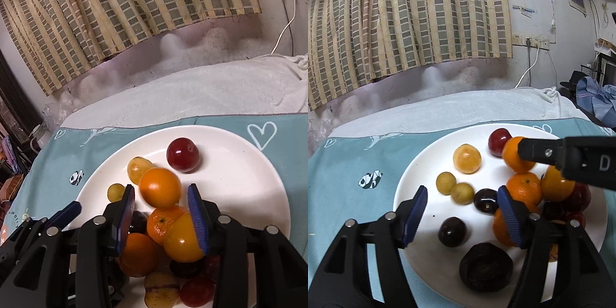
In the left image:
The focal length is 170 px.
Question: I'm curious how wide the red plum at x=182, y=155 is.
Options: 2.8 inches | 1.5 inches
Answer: 1.5 inches

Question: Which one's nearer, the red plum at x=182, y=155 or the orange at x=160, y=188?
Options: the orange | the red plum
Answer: the orange

